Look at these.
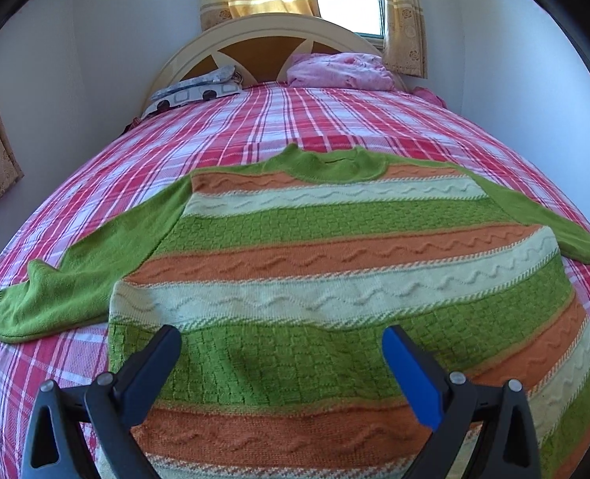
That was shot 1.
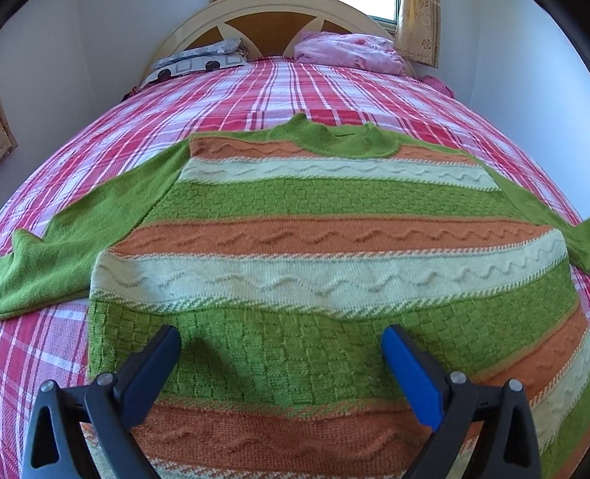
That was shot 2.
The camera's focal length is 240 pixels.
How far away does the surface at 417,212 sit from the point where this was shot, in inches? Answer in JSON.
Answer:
{"result_in": 6.8}
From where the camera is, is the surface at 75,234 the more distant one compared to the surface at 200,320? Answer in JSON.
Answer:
{"result": true}
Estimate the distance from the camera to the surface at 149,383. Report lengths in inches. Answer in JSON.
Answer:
{"result_in": 2.5}
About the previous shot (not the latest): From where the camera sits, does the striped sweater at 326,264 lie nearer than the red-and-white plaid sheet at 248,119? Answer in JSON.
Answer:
{"result": true}
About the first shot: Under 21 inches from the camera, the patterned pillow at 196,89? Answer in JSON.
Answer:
{"result": false}
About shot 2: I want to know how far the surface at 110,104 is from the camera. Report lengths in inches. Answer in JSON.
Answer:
{"result_in": 48.4}
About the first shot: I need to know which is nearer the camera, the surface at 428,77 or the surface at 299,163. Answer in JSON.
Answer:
{"result": "surface at 299,163"}
